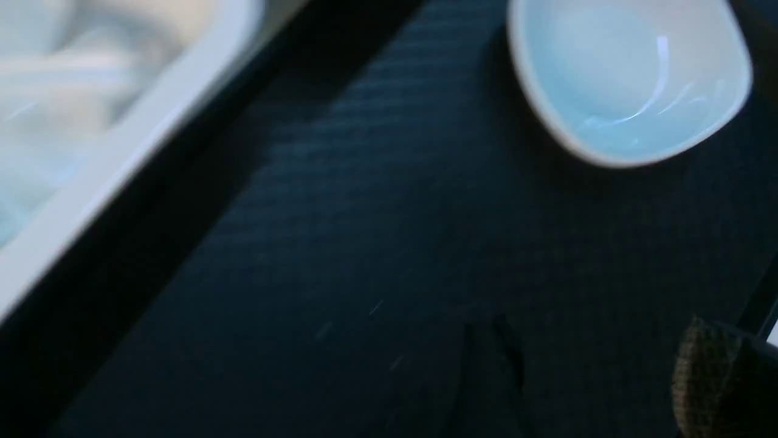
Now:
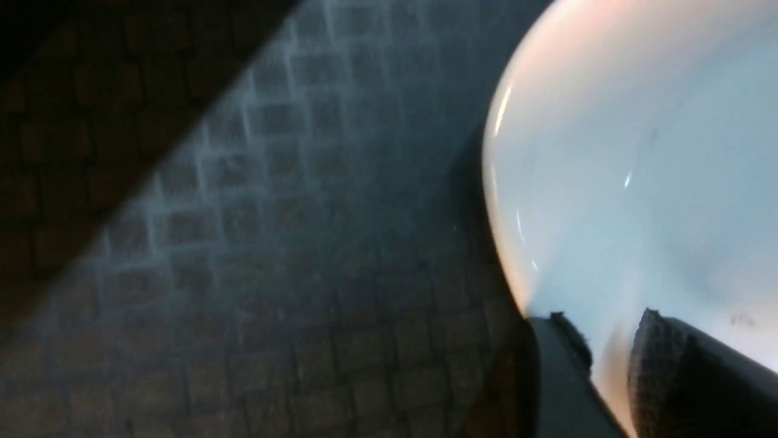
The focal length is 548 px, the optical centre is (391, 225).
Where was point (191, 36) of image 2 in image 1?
out of view
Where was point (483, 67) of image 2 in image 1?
out of view
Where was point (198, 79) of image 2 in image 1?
out of view
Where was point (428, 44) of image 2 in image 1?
out of view
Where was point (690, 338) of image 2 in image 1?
on the gripper
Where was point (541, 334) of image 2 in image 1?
on the gripper
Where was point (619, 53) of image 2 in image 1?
out of view
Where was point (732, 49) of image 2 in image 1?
out of view
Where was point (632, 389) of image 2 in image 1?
on the gripper
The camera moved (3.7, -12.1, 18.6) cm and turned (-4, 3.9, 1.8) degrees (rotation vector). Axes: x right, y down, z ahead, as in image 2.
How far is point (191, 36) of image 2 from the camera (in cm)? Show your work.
Same point in image 1: out of view, so can't triangulate
Estimated depth ≈ 12.3 cm
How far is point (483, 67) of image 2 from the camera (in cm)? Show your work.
Same point in image 1: out of view, so can't triangulate
Estimated depth ≈ 13.9 cm
